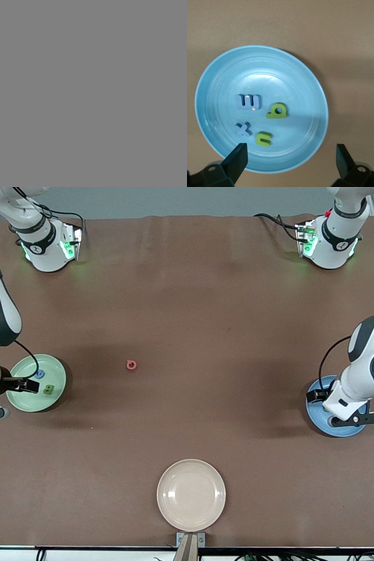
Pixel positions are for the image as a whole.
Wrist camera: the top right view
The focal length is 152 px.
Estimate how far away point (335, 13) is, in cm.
20.6
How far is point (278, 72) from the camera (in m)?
0.224
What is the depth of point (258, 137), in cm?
24.7
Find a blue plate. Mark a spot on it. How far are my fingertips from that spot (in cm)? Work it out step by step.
Where the fingertips would meet: pixel (291, 152), depth ≈ 16.4 cm
Blue plate: pixel (292, 78), depth ≈ 22.4 cm
Ahead = object depth − fingertip depth = 22.4 − 16.4 = 6.0 cm
Right of the fingertips ≈ -0.3 cm
Down from the fingertips ≈ -8.7 cm
Distance = √(ahead² + right² + down²) = √(6.0² + (-0.3)² + (-8.7)²) = 10.6 cm
